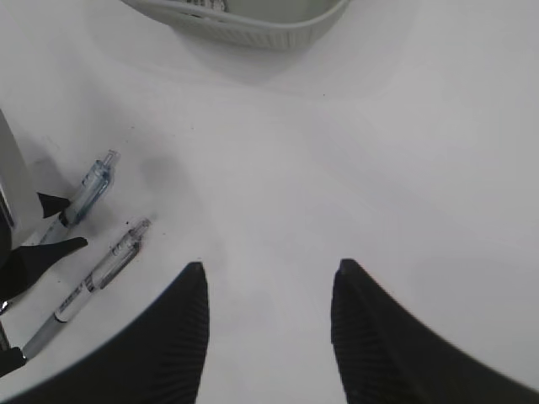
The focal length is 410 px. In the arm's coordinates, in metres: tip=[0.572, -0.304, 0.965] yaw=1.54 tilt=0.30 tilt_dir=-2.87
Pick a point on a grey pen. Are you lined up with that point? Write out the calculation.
Grey pen: pixel (126, 250)
Spot straight below the gripper: (285, 187)
Error right in the image ≈ -0.113 m
Error up in the image ≈ -0.045 m
Image right, in the arm's axes = (cos(yaw), sin(yaw)) = (cos(1.54), sin(1.54)) = (0.031, 1.000)
Image up, in the arm's axes = (-sin(yaw), cos(yaw)) = (-1.000, 0.031)
Move = error right × image right + error up × image up = -0.113 × (0.031, 1.000) + (-0.045) × (-1.000, 0.031) = (0.041, -0.114) m
New position = tip + move = (0.572, -0.304) + (0.041, -0.114) = (0.613, -0.418) m
Distance to move = √(0.041² + (-0.114)²) = 0.121 m
Lined up (within 0.02 m)? 0.121 ≥ 0.02, so no
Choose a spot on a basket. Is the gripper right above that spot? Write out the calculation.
Basket: pixel (290, 27)
Spot straight below the gripper: (285, 187)
Error right in the image ≈ 0.004 m
Error up in the image ≈ 0.090 m
Image right, in the arm's axes = (cos(yaw), sin(yaw)) = (cos(1.54), sin(1.54)) = (0.031, 1.000)
Image up, in the arm's axes = (-sin(yaw), cos(yaw)) = (-1.000, 0.031)
Move = error right × image right + error up × image up = 0.004 × (0.031, 1.000) + 0.090 × (-1.000, 0.031) = (-0.090, 0.007) m
New position = tip + move = (0.572, -0.304) + (-0.090, 0.007) = (0.482, -0.297) m
Distance to move = √((-0.090)² + 0.007²) = 0.090 m
Lined up (within 0.02 m)? 0.090 ≥ 0.02, so no
